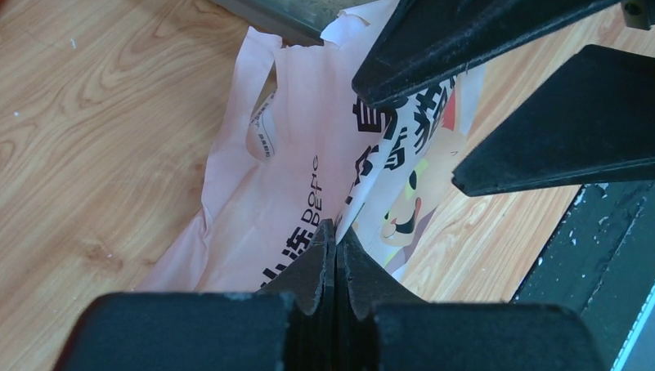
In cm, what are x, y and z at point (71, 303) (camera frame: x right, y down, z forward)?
(-17.7, 8.2, 24.8)

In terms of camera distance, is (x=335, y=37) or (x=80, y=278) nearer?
(x=335, y=37)

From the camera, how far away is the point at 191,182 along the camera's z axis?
0.897 ft

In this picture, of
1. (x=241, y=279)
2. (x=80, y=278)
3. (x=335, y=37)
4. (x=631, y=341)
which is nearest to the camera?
(x=335, y=37)

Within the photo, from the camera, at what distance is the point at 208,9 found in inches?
11.49

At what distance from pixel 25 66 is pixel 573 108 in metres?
0.342

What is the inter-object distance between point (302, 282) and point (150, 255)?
0.216m

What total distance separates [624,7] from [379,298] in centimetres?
13.9

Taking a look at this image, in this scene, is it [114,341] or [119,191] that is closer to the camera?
[114,341]

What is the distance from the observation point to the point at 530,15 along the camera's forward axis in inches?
2.86

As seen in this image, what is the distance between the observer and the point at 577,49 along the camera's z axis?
14.33 inches

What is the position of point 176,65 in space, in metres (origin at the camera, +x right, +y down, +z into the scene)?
(-0.119, -0.094, 0.281)

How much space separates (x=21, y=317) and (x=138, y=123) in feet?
0.498

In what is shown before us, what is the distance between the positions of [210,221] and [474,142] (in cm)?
25.2

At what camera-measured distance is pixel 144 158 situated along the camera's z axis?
269 millimetres

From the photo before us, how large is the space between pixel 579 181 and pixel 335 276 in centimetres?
9.4

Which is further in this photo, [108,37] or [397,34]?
[108,37]

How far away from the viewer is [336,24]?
0.141 meters

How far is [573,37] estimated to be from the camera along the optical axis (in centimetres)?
36.5

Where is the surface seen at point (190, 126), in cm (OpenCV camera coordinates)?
(-10.7, -4.6, 27.8)

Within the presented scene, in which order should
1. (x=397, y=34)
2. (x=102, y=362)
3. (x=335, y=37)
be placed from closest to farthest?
1. (x=102, y=362)
2. (x=397, y=34)
3. (x=335, y=37)

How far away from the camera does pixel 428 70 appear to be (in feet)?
0.298

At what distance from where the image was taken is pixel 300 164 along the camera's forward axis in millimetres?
160
